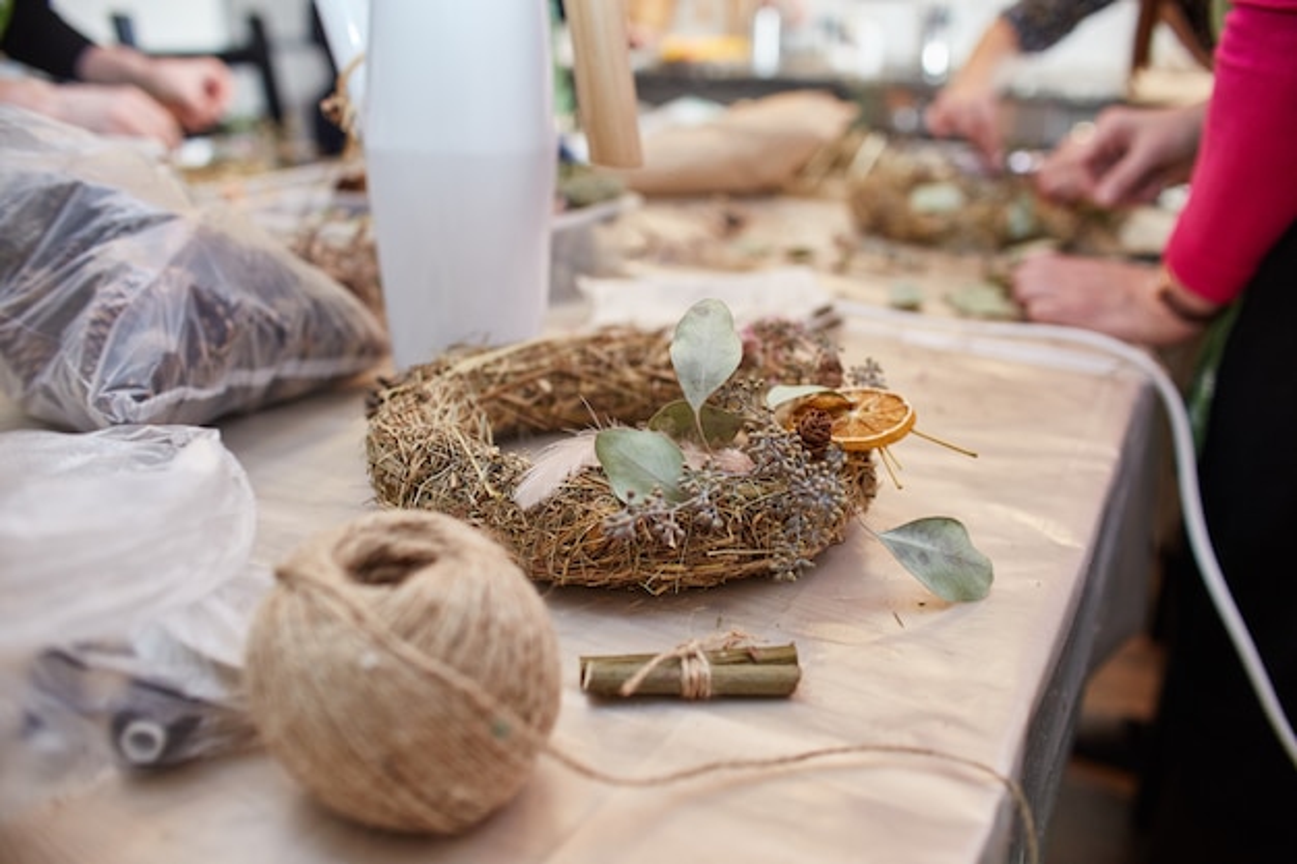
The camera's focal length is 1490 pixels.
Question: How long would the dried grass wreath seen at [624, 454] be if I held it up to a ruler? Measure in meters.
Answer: approximately 0.225 meters

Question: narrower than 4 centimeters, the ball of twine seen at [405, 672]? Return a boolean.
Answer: false

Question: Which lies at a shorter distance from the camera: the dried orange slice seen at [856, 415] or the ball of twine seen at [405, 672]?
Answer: the ball of twine

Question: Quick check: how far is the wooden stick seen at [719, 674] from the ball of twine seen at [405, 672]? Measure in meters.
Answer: approximately 0.148 meters

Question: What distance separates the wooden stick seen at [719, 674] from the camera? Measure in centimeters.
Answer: approximately 58.6 centimeters

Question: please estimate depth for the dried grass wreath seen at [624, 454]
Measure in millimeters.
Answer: approximately 633 millimeters

